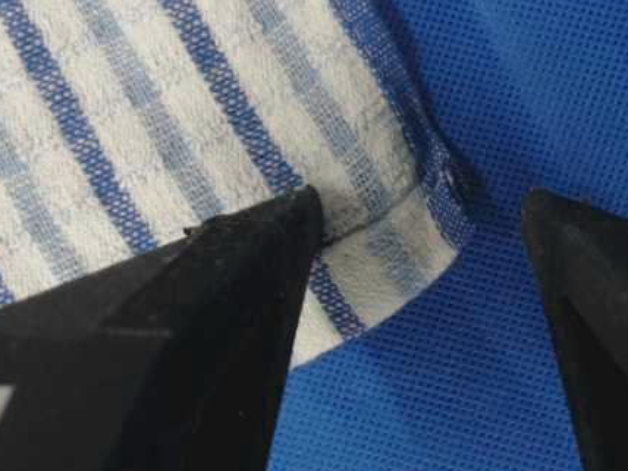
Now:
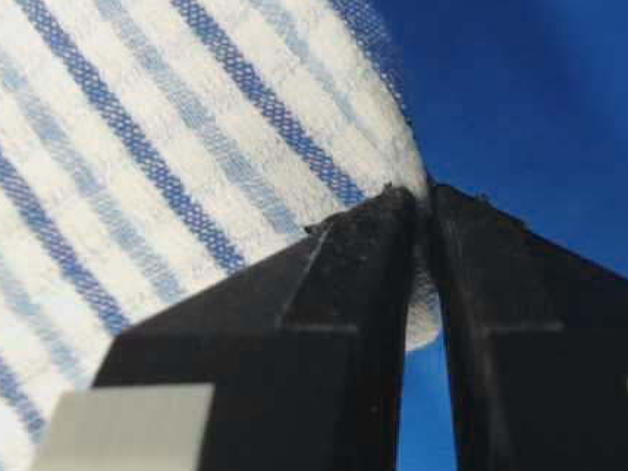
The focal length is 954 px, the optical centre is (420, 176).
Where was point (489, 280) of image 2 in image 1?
on the gripper
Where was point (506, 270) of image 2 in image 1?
on the gripper
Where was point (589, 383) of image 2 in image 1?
on the gripper
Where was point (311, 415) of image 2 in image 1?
on the gripper
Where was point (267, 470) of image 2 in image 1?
on the gripper
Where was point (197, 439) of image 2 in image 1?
on the gripper
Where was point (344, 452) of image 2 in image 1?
on the gripper
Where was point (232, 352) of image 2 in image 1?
on the gripper
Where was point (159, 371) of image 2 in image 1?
on the gripper
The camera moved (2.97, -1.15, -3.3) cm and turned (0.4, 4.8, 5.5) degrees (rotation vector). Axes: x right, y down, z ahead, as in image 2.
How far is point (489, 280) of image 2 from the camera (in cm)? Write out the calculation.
Same point in image 1: it moves with the camera, so can't triangulate
Estimated depth ~ 10.4 cm
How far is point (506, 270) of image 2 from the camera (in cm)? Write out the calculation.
Same point in image 1: it moves with the camera, so can't triangulate
Estimated depth ~ 10.7 cm
